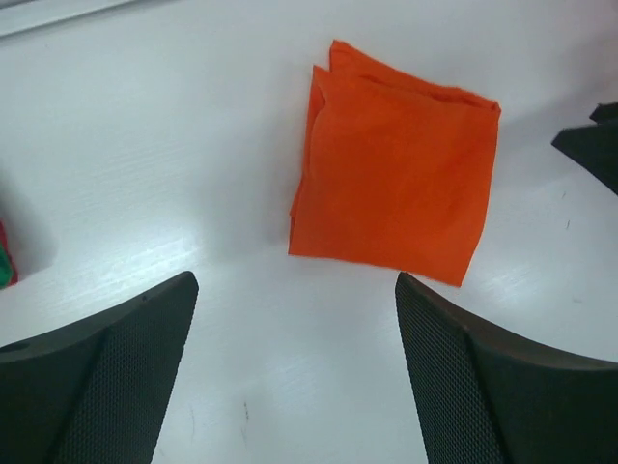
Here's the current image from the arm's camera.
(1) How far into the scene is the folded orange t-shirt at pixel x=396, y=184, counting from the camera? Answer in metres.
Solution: 0.351 m
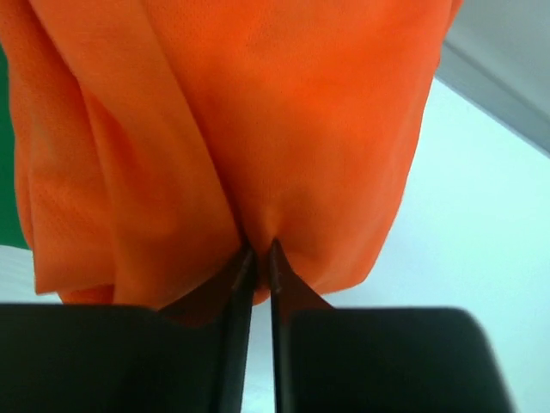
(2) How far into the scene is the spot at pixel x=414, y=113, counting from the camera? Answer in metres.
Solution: 0.160 m
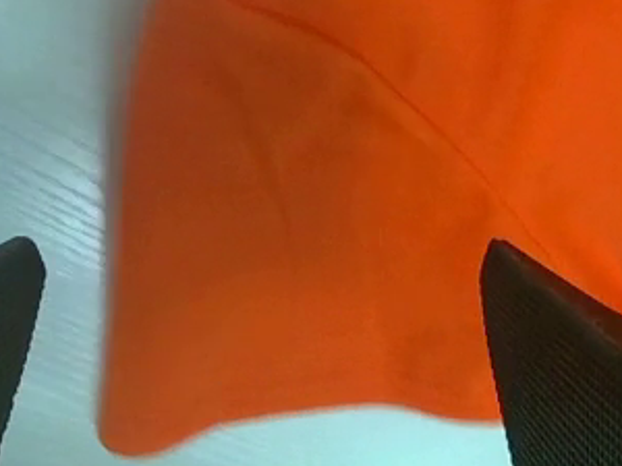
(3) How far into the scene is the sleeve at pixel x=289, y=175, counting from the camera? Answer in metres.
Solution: 0.203 m
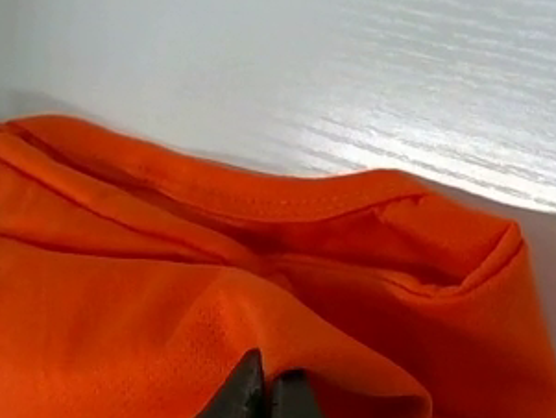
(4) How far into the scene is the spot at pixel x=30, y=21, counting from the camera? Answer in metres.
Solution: 0.263 m
